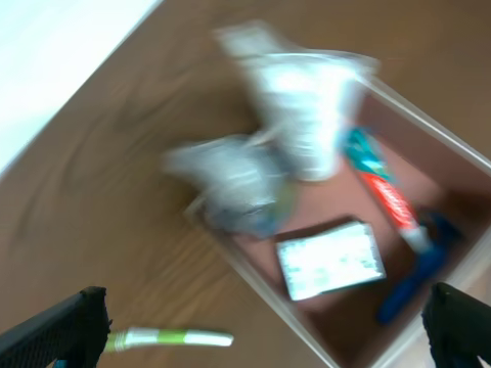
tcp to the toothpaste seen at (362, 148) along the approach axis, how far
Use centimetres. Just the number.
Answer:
26
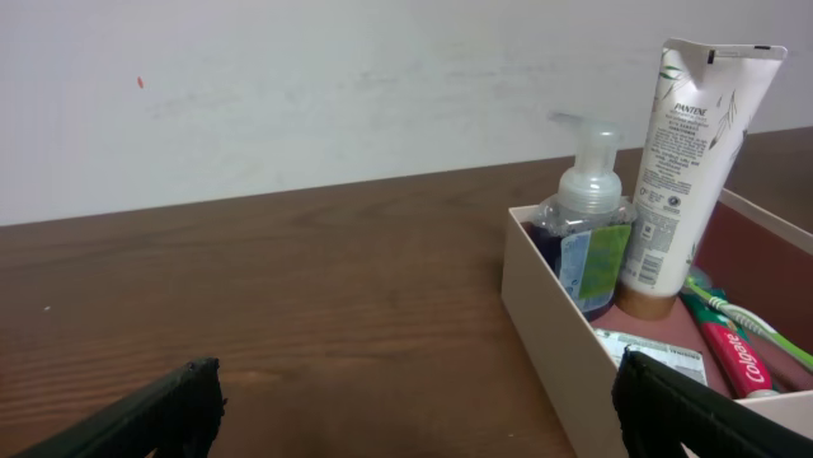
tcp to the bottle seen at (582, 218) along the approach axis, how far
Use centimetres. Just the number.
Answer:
19
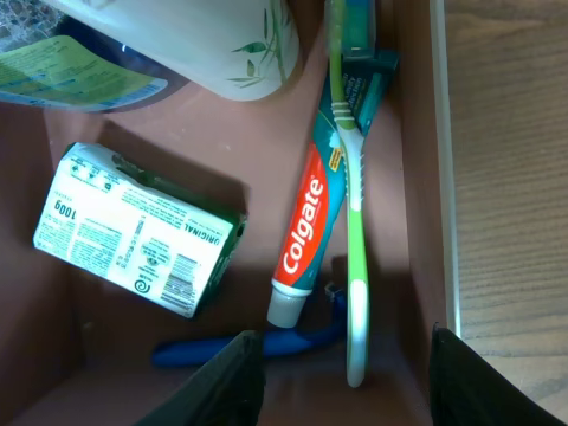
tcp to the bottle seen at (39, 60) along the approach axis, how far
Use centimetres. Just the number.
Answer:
5
